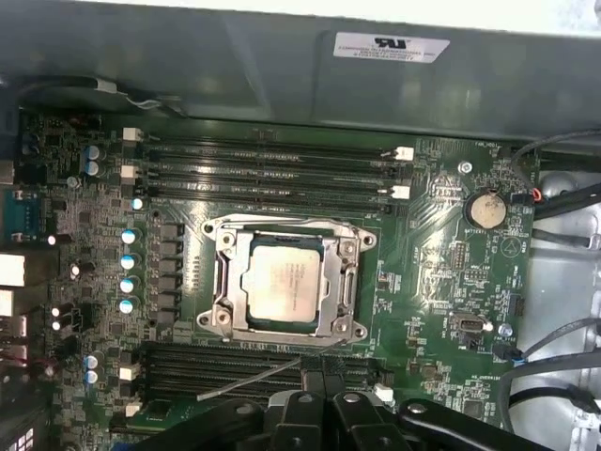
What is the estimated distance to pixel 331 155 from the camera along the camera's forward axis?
21.5 centimetres

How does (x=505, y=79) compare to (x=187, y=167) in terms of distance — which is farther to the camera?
(x=187, y=167)

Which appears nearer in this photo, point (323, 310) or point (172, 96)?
point (172, 96)

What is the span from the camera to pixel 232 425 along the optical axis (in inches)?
3.89

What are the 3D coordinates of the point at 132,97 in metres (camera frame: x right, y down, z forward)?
(-0.086, -0.068, 0.190)

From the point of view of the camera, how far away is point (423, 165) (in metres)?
0.218

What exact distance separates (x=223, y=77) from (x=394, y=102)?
0.237 ft

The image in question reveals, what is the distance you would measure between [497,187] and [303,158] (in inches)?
4.49

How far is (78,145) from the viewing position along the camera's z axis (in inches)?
8.65

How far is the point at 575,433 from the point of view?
0.244 m

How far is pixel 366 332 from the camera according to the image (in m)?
0.226

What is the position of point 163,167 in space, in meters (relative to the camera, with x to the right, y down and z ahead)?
(-0.080, -0.037, 0.217)

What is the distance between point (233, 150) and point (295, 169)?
38 mm

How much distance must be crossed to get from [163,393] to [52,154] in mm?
160

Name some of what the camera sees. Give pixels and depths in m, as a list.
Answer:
- cpu (288, 287): 0.217 m
- green motherboard (432, 281): 0.224 m

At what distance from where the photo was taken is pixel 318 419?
9.7 centimetres

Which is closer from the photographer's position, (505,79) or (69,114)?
(505,79)

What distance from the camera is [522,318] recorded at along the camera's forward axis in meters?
0.237
